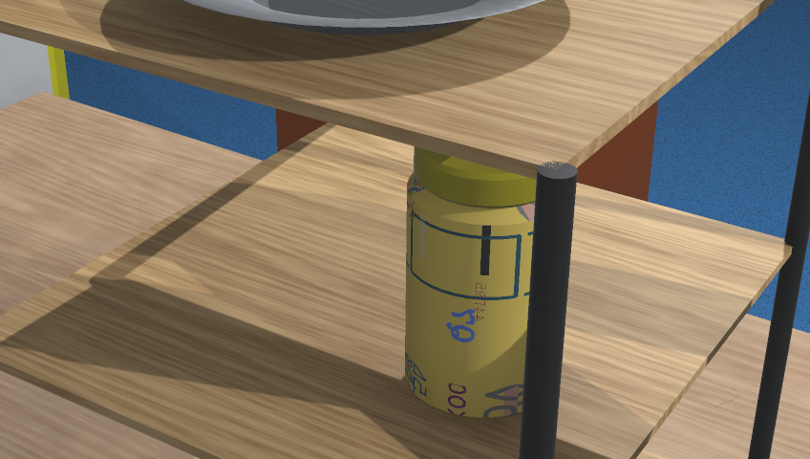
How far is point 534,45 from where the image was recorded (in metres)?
0.485

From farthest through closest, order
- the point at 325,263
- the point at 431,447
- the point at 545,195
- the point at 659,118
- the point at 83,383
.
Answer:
the point at 659,118 > the point at 325,263 > the point at 83,383 > the point at 431,447 > the point at 545,195

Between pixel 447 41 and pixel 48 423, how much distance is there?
470mm

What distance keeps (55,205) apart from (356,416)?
2.005 feet

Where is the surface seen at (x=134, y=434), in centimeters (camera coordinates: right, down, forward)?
(-17.0, 12.9, 83.3)

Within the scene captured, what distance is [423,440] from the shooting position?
21.68 inches

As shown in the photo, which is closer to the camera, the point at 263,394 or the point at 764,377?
the point at 263,394

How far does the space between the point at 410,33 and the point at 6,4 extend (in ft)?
0.528

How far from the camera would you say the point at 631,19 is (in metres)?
0.511

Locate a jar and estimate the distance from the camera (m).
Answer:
[467, 285], 0.525 m

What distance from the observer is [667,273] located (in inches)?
26.48

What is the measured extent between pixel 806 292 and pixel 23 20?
8.294 ft

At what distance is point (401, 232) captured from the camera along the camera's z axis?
0.708m

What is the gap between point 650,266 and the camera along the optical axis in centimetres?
67.9

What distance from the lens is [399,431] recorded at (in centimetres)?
55.6

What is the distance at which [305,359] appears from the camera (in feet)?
1.976

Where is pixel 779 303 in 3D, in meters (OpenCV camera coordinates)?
(0.203, 0.040, 0.717)

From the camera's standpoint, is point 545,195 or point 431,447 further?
point 431,447
